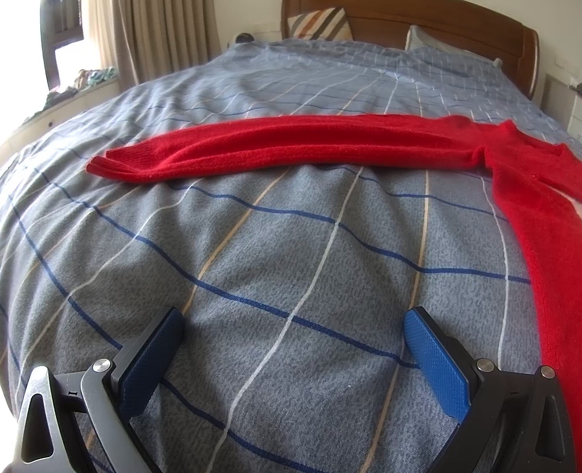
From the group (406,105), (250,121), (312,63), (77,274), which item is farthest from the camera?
(312,63)

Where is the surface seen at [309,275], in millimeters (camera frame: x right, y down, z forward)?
(7, 16, 105)

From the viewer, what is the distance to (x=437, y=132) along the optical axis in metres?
0.222

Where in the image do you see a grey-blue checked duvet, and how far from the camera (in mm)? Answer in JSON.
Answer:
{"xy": [254, 272], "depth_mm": 108}

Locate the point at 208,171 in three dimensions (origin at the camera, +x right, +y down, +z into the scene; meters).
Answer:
(-0.055, -0.043, 0.163)

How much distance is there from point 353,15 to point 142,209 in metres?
1.844

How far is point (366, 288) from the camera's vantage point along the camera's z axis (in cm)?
9.9

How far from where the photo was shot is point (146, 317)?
8.8 cm

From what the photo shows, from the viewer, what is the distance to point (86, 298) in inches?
3.46

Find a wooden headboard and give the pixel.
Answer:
[402,5]

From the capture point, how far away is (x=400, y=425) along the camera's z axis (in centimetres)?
6.1

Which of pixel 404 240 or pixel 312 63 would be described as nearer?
pixel 404 240

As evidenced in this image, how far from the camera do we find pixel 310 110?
0.272 metres

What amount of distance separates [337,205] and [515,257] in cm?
10.8

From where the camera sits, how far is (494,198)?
5.61 inches

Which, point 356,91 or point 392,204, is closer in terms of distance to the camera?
point 392,204

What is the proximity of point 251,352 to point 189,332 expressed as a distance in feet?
0.085

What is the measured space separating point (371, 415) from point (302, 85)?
0.429 metres

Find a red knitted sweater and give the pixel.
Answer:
(558, 217)

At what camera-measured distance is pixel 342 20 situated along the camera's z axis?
48.15 inches
